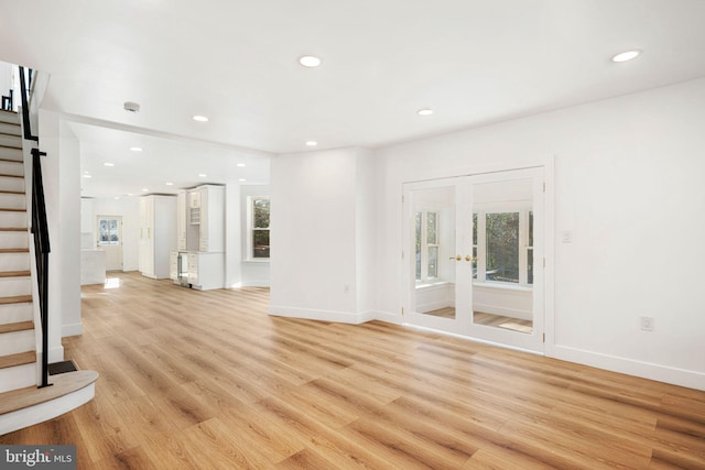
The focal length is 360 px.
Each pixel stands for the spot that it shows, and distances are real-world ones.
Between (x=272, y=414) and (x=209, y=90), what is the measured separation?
2728mm

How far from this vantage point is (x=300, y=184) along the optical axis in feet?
18.0

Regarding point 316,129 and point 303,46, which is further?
point 316,129

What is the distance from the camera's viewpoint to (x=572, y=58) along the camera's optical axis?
2.59 meters

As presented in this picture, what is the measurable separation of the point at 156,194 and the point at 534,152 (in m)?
10.5

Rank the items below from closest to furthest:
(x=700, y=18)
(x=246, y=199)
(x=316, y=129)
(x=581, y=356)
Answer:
(x=700, y=18), (x=581, y=356), (x=316, y=129), (x=246, y=199)

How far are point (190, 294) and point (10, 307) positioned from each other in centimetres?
506

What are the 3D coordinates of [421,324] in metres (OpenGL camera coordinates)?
(0.94, -1.22, -4.86)

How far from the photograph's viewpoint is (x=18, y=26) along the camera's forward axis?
218cm

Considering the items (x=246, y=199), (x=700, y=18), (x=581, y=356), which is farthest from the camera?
(x=246, y=199)

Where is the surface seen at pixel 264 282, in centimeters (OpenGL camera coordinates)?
(-216, -117, -877)

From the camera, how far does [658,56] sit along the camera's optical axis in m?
2.56

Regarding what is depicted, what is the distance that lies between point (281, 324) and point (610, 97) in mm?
4654

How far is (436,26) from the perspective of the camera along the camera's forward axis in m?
2.19

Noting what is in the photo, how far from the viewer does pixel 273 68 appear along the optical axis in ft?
9.01

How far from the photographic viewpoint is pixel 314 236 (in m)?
5.38

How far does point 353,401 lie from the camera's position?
2738 mm

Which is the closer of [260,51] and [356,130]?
[260,51]

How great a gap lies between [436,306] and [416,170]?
1858mm

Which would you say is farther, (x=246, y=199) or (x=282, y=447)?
(x=246, y=199)

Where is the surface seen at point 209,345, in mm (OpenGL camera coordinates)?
(-1659, -1281, -4133)

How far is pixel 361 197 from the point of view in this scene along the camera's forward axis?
5191mm

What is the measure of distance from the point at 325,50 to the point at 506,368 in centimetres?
319
